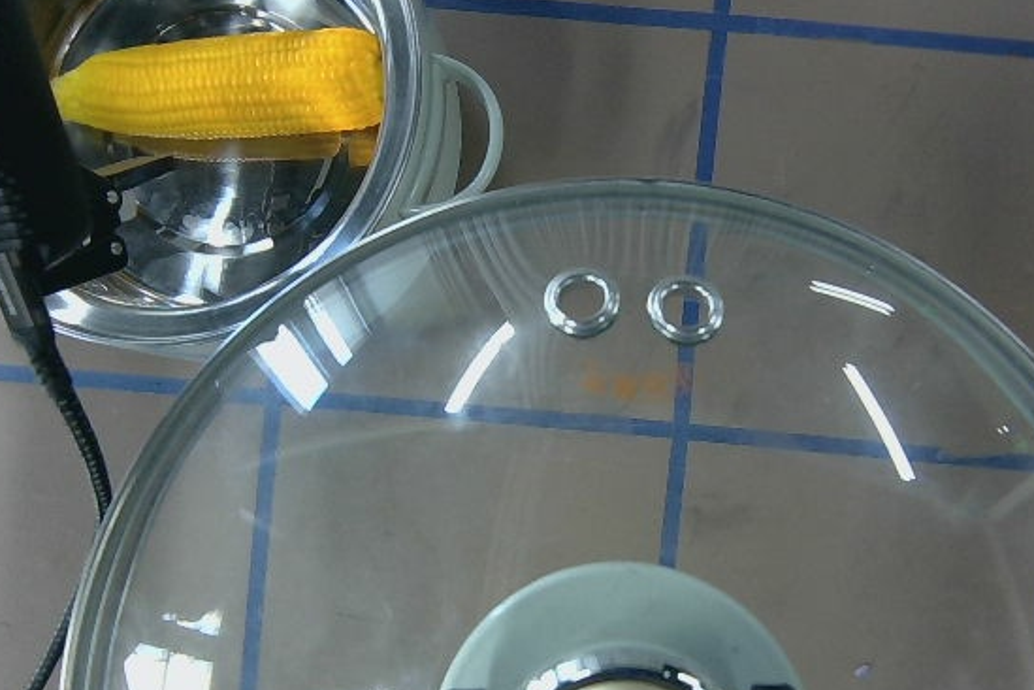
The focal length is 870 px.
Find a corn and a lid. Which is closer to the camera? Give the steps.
Corn: pixel (309, 82), depth ≈ 41.4 cm
Lid: pixel (302, 624), depth ≈ 22.6 cm
Compare the depths: 22.6 < 41.4
Answer: lid
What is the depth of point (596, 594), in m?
0.157
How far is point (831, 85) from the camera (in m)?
0.503
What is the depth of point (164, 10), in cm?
46.0
